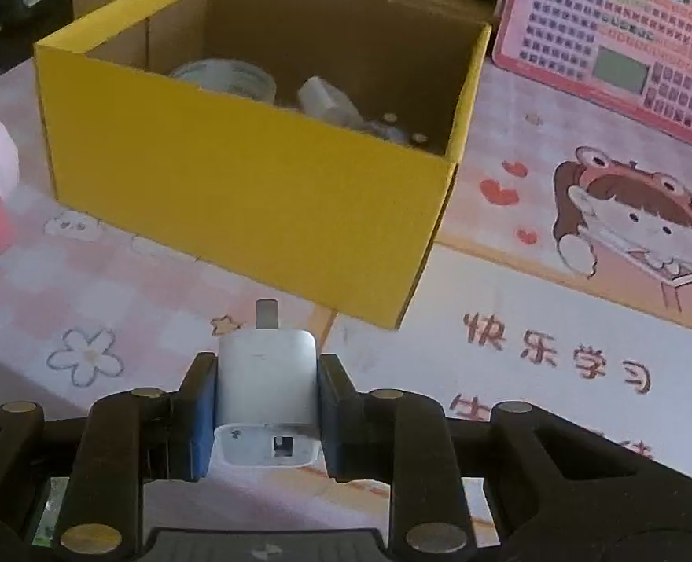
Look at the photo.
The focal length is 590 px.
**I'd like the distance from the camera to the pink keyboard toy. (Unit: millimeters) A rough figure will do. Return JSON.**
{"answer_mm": 592}

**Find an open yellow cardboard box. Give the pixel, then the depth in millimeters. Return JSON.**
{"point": [252, 185], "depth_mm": 294}

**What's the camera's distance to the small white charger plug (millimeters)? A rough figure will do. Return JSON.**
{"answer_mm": 123}

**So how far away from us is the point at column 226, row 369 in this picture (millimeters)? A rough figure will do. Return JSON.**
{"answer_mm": 124}

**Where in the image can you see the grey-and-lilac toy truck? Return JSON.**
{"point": null}

